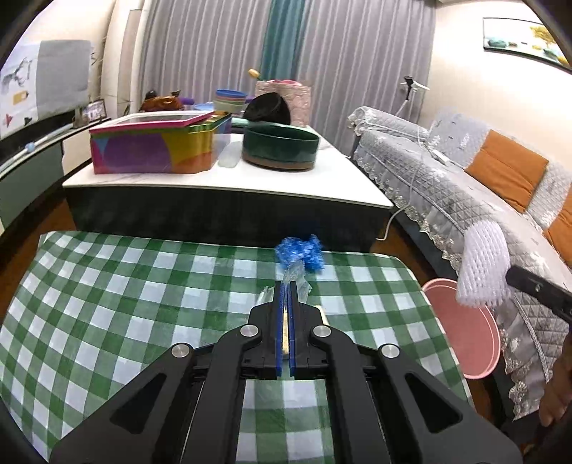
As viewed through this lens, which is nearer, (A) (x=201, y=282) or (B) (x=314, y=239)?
(A) (x=201, y=282)

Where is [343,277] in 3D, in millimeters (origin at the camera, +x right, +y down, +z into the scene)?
(85, 67, 318)

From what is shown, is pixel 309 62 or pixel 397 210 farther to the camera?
pixel 309 62

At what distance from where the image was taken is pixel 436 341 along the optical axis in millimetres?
230

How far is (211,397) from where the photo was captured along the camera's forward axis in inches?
1.80

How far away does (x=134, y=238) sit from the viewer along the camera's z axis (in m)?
0.303

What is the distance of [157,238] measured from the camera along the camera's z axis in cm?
31.8

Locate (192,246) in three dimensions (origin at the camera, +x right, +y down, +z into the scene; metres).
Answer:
(-0.144, 0.021, 0.316)

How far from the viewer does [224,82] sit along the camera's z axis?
1.637m

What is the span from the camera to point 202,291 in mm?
258

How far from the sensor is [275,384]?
0.591 ft

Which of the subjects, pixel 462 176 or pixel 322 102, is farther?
pixel 322 102

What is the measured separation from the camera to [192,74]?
153.1cm

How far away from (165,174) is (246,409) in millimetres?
323

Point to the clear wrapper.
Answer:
(297, 277)

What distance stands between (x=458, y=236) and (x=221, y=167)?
80.6 cm

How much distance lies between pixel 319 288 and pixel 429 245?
0.769 meters

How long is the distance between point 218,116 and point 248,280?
31.4cm
